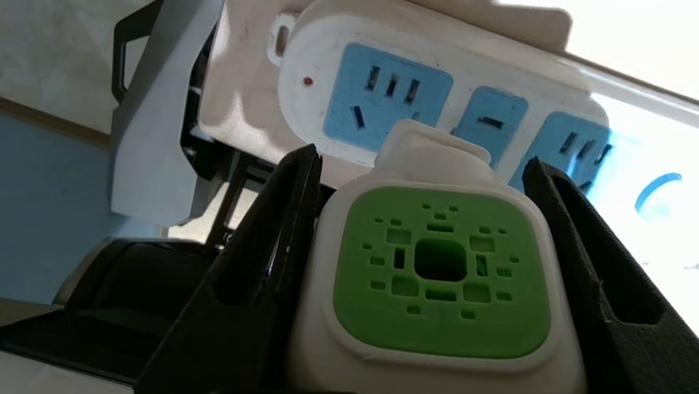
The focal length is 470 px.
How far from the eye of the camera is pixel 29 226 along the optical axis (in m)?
1.04

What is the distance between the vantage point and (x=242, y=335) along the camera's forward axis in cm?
7.5

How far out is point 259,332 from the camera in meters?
0.08

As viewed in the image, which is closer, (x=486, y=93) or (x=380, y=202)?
(x=380, y=202)

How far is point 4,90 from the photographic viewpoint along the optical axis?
116.8 cm

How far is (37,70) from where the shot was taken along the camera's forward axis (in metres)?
1.12

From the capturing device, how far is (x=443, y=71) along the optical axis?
5.79 inches

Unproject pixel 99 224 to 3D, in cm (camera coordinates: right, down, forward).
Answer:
(-54.2, 6.0, 107.7)

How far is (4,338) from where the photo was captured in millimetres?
322

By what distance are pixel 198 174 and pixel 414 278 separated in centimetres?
87.5

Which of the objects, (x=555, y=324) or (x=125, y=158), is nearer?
(x=555, y=324)

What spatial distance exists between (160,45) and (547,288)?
0.79m

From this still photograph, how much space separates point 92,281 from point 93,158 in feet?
2.94

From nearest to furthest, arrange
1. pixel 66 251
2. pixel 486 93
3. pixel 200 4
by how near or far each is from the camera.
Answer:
pixel 486 93 < pixel 200 4 < pixel 66 251

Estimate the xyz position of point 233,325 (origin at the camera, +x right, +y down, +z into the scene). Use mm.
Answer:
(-18, 20, 77)

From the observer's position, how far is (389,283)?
0.08 metres

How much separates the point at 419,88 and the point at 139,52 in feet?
2.49

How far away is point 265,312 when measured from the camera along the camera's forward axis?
0.08 m

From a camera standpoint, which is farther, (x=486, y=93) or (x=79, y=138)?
(x=79, y=138)

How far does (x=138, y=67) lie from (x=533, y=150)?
771 millimetres

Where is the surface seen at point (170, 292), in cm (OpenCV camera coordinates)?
(-15.0, 7.9, 41.3)

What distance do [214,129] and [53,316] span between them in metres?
0.24

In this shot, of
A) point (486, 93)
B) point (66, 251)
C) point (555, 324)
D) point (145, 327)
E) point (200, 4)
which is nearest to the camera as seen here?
point (555, 324)
